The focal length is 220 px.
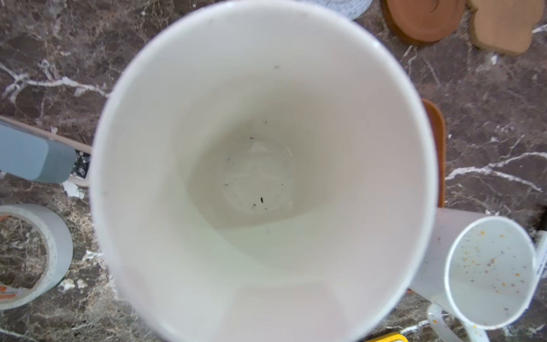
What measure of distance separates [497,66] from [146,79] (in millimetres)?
448

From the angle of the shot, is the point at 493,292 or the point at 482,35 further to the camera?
the point at 482,35

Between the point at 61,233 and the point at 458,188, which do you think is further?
the point at 458,188

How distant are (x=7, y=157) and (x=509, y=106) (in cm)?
56.2

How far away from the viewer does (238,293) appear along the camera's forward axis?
0.07 meters

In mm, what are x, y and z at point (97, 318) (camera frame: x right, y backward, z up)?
(-192, -216, -150)

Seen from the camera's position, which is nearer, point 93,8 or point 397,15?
point 93,8

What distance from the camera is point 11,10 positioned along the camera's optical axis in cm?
21.2

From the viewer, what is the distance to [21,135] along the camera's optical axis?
0.16m

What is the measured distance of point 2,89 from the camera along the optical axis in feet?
0.68

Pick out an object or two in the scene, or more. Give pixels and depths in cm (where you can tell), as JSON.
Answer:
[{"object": "tape ring", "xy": [7, 255]}, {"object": "grey-blue case", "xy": [7, 149], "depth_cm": 15.5}]

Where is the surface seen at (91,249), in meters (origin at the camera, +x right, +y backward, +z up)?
(-0.198, -0.218, -0.080)

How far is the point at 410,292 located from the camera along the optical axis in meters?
0.29

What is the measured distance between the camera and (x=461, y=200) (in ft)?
1.03

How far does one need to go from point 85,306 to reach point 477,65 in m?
0.56

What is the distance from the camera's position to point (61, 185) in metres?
0.21

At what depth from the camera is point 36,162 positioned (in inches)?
6.18

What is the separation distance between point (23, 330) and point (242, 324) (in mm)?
312
